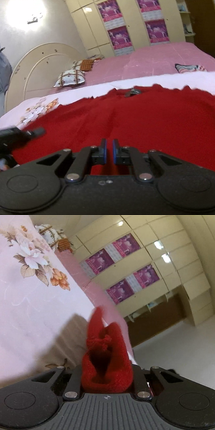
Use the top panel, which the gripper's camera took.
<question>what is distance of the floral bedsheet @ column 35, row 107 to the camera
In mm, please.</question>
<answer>511 mm.</answer>
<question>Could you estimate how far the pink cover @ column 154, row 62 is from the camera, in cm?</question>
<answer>102.0 cm.</answer>
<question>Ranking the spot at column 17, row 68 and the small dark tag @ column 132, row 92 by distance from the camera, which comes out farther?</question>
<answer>The spot at column 17, row 68.</answer>
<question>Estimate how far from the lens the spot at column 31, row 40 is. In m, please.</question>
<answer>1.267 m.</answer>
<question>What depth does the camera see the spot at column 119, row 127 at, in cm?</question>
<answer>20.6 cm.</answer>
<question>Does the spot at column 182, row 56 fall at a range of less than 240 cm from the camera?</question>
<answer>Yes.</answer>
